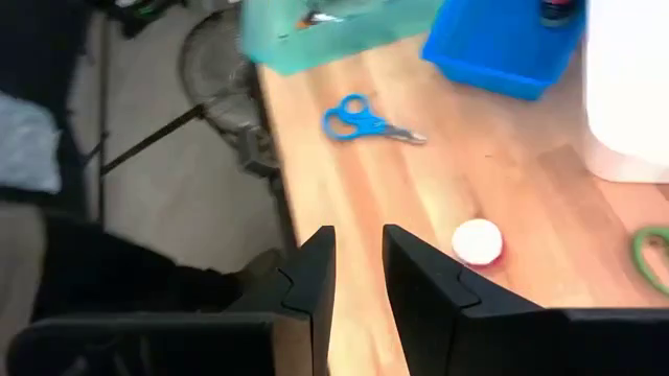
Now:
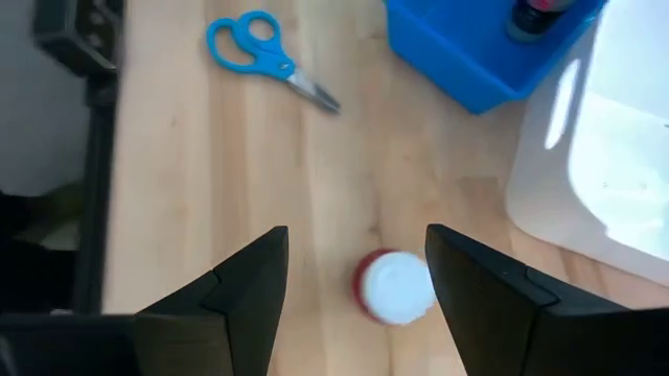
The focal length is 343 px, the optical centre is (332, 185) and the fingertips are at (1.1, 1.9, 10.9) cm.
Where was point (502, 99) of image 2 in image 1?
[542, 88]
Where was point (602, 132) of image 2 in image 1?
out of view
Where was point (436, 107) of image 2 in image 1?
[498, 108]
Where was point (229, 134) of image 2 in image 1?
[356, 181]
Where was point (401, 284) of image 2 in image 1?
[478, 240]
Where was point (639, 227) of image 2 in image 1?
out of view
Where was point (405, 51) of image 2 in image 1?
[458, 79]
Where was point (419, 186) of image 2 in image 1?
[504, 173]
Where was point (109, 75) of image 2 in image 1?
[276, 171]
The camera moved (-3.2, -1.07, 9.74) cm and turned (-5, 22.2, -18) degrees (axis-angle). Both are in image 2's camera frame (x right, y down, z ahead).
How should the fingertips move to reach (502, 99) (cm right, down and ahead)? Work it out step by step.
Same point in image 1: (542, 88)
Lens distortion: small
Without the rotation = (542, 88) rotated by (5, -22.2, 18) degrees = (412, 114)
Shift in x = 412 - 502 = -90 px
Pixels from centre = 412 - 332 = 80 px
Depth = (focal length · move right - pixels from centre · move ahead) / shift = (343 · (-3.2) - 80 · 9.74) / (-90) = (-1097.6 - 779.2) / (-90) = -1876.8 / (-90) = 20.9 cm
Right of the camera ≈ 10.5 cm
Down from the camera ≈ -5.3 cm
From the fingertips = (right, down, depth) - fingertips = (10.5, -5.3, 20.9) - (1.1, 1.9, 10.9) = (9.4, -7.2, 10.0) cm
Would closing now pinch that exact spot? no
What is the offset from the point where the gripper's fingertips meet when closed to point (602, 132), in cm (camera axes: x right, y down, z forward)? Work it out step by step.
Same point in image 1: out of view, so can't triangulate
Estimated depth ≈ 24.8 cm
Right of the camera ≈ 19.9 cm
Down from the camera ≈ -3.9 cm
From the fingertips = (right, down, depth) - fingertips = (19.9, -3.9, 24.8) - (1.1, 1.9, 10.9) = (18.8, -5.8, 13.9) cm
Would closing now pinch that exact spot? no
